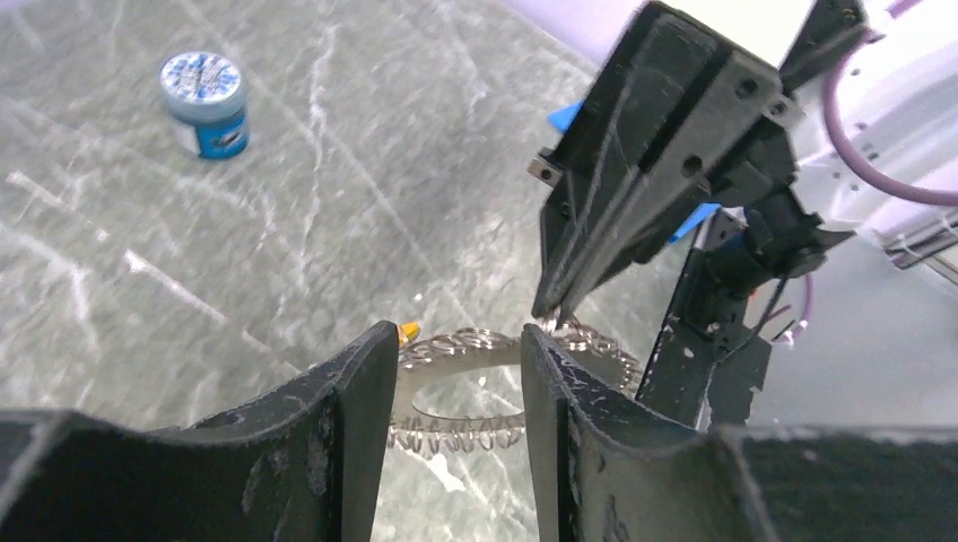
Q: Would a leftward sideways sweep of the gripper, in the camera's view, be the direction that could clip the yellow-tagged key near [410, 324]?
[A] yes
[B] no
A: [A] yes
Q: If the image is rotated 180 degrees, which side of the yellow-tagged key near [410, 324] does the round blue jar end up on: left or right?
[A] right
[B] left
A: [A] right
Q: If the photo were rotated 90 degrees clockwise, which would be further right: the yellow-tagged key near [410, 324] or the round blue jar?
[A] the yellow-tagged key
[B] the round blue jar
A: [B] the round blue jar
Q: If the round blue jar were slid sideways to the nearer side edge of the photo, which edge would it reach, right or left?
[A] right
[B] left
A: [B] left
